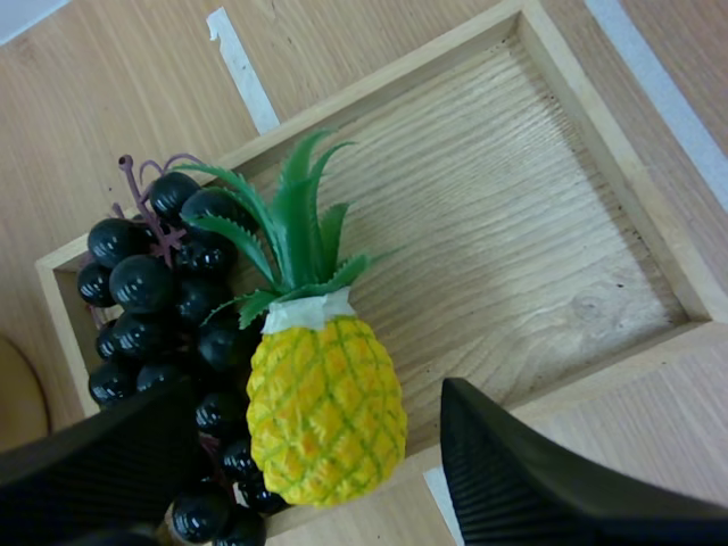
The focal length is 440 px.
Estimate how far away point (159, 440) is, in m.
0.10
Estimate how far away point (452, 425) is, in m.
0.11
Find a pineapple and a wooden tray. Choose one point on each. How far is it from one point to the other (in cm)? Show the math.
Pineapple: pixel (327, 418), depth ≈ 13.9 cm
Wooden tray: pixel (547, 278), depth ≈ 18.6 cm
Difference across the image ≈ 9.9 cm
Depth difference = 18.6 − 13.9 = 4.7 cm
Total distance = √(difference across the image² + depth difference²) = √(9.9² + 4.7²) = 11.0 cm
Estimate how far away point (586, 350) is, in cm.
18.0
